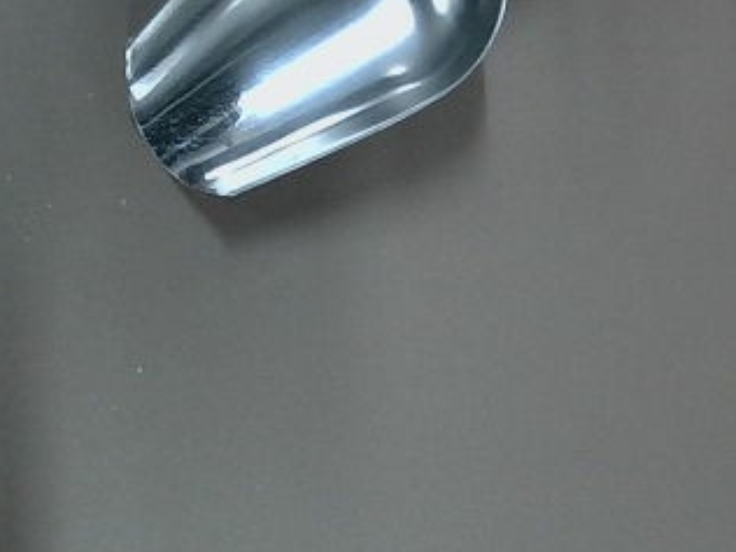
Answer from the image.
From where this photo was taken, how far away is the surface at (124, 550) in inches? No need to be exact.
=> 15 inches
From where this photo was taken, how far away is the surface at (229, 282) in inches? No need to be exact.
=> 16 inches
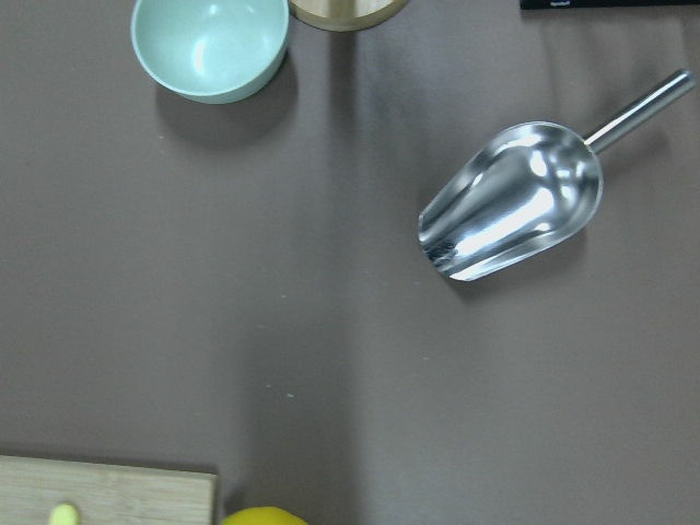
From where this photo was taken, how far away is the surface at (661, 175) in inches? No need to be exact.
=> 17 inches
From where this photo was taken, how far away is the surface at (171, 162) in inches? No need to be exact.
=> 18 inches
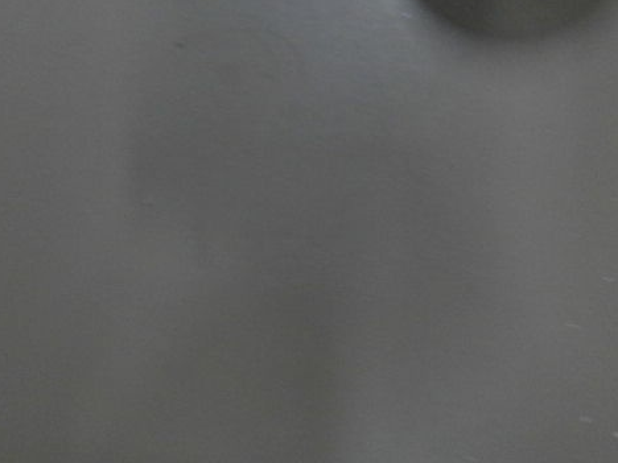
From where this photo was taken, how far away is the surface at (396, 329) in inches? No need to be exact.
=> 13 inches
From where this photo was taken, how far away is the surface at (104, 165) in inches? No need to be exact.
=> 14 inches
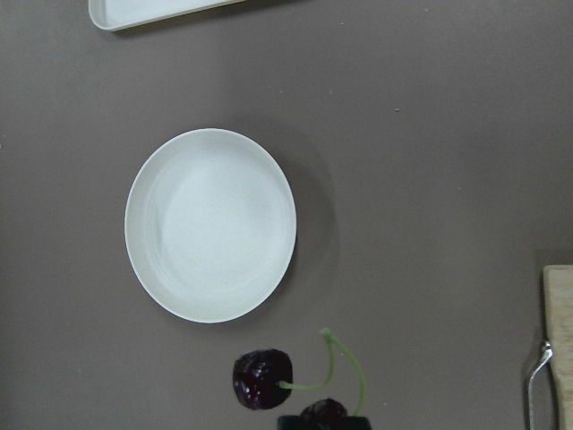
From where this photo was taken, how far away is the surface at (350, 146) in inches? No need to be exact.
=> 16 inches
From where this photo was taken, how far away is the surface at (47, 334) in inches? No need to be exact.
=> 21 inches
